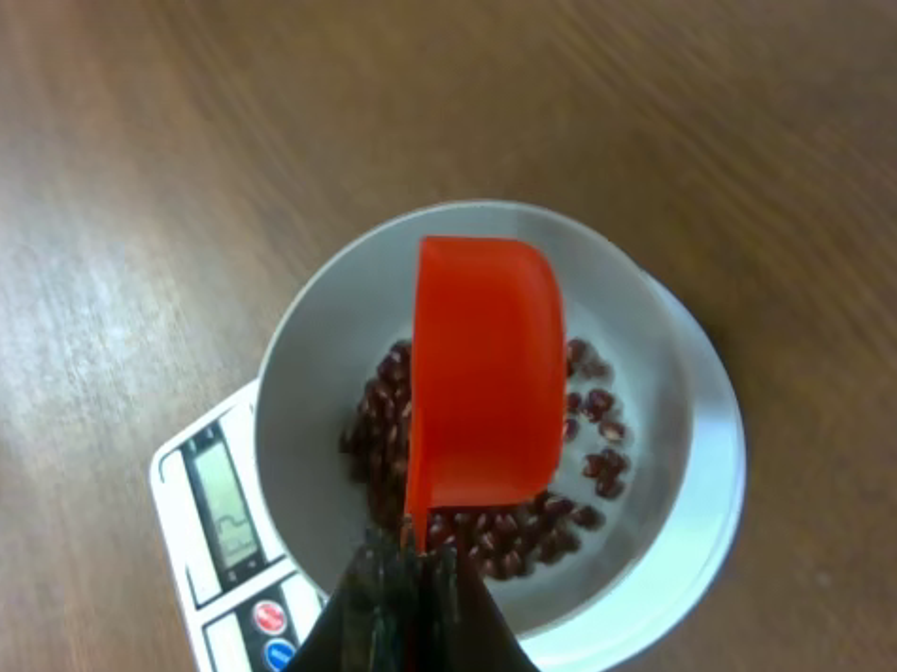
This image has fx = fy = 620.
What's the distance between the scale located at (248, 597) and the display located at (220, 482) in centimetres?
4.8 centimetres
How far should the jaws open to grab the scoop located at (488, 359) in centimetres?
2.7 centimetres
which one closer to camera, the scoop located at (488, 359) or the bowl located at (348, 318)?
the scoop
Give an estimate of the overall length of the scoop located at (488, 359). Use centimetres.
5.2 centimetres
